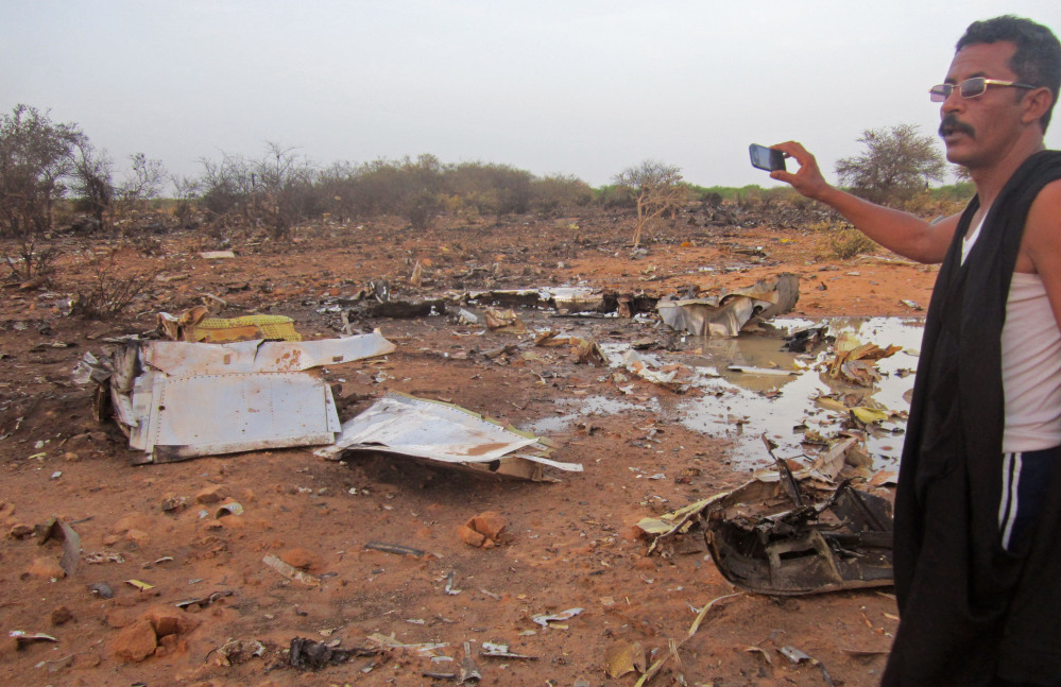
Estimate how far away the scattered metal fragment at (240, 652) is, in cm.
244.9
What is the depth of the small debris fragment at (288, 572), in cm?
311.5
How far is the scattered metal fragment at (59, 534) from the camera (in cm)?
314.3
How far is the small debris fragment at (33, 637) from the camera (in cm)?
246.9
